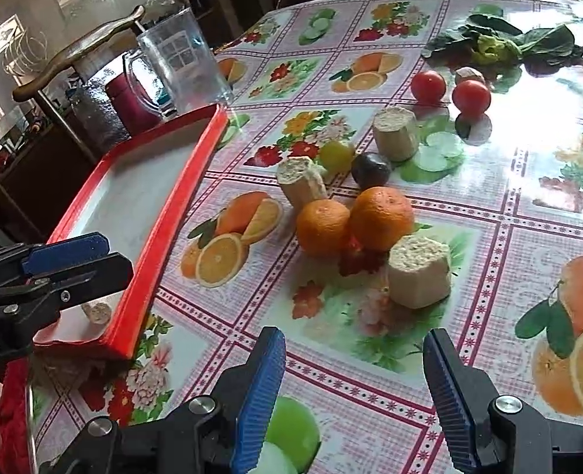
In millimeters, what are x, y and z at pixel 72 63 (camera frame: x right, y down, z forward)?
(-574, -429, 711)

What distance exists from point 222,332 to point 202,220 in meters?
0.119

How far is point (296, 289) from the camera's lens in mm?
211

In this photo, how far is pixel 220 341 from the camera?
0.208 metres

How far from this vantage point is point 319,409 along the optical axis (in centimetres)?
15.6

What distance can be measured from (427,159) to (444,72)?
14.4cm

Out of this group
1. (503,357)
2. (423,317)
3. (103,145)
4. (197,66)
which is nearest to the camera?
(503,357)

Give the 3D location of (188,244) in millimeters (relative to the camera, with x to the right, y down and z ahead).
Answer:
(-84, 6, 285)

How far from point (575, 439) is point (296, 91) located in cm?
42.2

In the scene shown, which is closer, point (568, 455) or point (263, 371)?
point (568, 455)

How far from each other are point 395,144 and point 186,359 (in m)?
0.201

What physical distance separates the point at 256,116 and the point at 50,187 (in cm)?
109.5

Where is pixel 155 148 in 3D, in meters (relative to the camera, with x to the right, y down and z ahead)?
(-0.184, -0.115, 0.444)

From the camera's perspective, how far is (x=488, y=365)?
0.136 m

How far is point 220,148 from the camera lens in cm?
37.9

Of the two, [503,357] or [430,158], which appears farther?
[430,158]

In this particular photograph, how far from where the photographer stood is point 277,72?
469 millimetres

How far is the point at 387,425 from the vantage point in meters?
0.138

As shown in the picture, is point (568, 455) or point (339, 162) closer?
point (568, 455)

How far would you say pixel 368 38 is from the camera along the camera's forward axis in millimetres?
411

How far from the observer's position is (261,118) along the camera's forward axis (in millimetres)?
390

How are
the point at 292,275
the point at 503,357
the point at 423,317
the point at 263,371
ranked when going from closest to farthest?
the point at 263,371
the point at 503,357
the point at 423,317
the point at 292,275

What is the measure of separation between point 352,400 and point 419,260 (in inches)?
2.84
